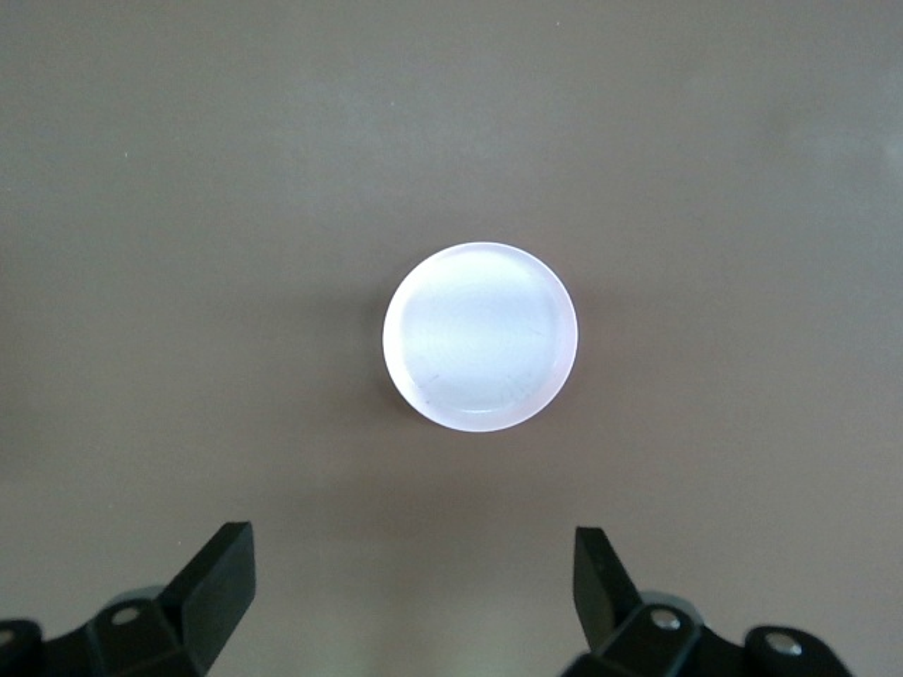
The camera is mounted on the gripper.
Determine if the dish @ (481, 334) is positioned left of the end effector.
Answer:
no
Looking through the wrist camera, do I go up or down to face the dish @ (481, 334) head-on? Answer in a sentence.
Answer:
To point right at the dish @ (481, 334), the image-frame shift for the gripper is up.
